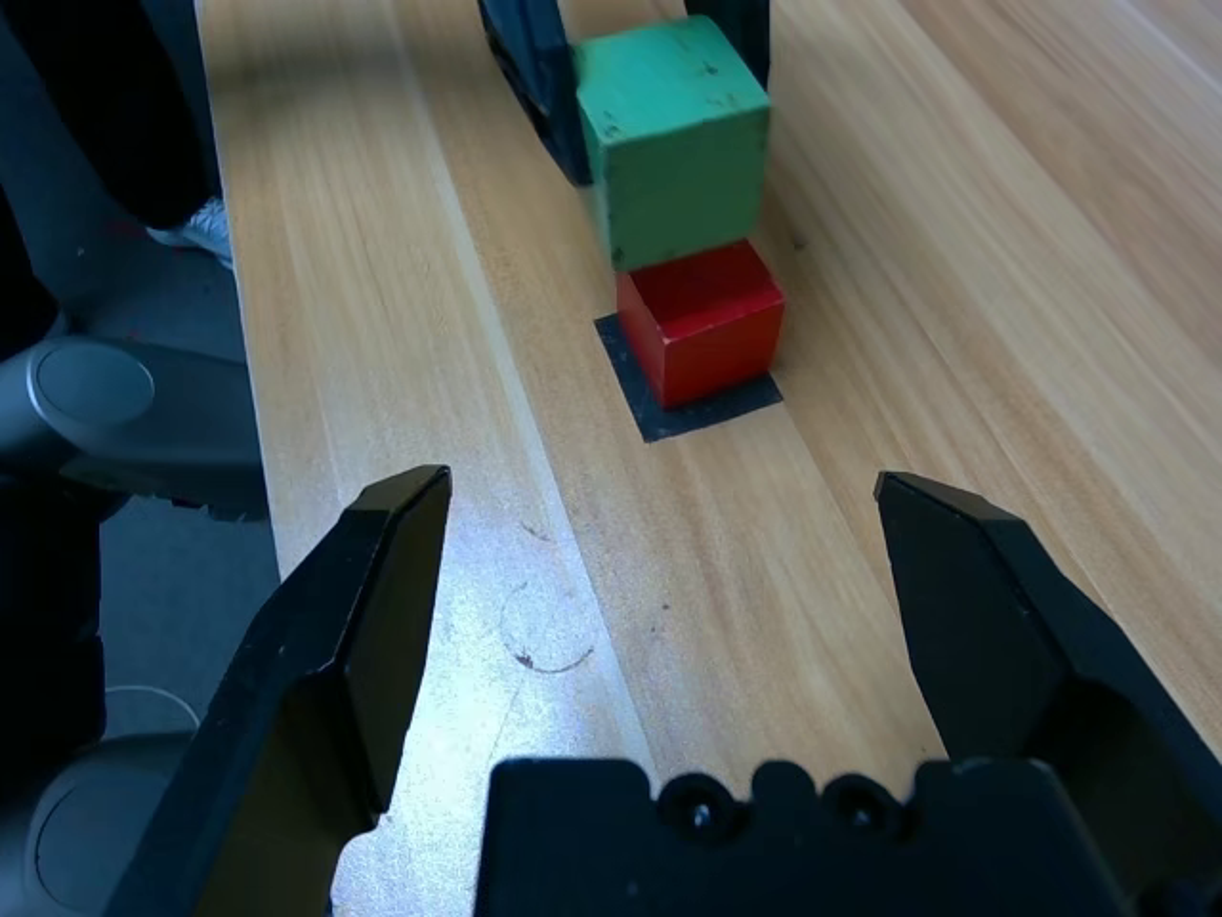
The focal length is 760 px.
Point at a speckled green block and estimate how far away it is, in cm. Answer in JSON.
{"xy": [673, 104], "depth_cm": 17.6}
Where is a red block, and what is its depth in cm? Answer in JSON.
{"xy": [701, 314], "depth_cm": 22.8}
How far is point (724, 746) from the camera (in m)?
0.203
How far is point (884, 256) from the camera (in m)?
0.279
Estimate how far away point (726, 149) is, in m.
0.179
